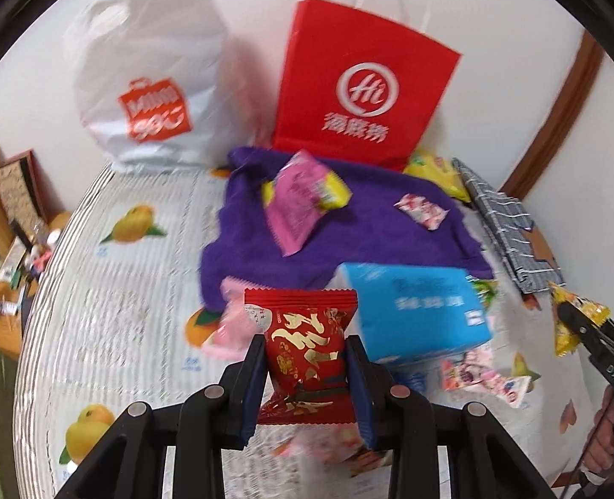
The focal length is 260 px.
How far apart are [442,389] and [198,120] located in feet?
1.356

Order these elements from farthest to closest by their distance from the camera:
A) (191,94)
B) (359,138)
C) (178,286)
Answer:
1. (359,138)
2. (191,94)
3. (178,286)

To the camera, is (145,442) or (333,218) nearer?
(145,442)

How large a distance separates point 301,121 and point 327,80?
7.3 cm

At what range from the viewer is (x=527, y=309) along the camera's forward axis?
32.1 centimetres

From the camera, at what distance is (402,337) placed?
180mm

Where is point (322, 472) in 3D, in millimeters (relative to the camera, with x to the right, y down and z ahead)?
(12, 164, 142)

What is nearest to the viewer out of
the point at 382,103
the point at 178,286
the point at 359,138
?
the point at 178,286

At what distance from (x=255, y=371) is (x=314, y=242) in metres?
0.225

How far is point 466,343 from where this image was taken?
19.3 centimetres

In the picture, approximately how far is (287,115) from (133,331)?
0.327m

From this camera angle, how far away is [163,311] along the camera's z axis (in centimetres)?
20.8

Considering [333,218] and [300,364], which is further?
[333,218]

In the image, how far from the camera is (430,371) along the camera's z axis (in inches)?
8.83

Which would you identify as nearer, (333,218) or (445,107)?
(333,218)

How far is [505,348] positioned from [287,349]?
0.337 m

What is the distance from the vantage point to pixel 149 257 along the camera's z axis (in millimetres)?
241

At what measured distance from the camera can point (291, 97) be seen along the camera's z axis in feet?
1.039

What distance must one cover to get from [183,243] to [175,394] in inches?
6.23

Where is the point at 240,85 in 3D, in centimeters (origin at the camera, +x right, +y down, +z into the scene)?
(-8.9, -22.5, 29.7)

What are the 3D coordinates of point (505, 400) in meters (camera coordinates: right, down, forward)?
(0.222, 0.159, 0.190)

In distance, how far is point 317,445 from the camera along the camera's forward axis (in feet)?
0.431

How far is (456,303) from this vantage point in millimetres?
212
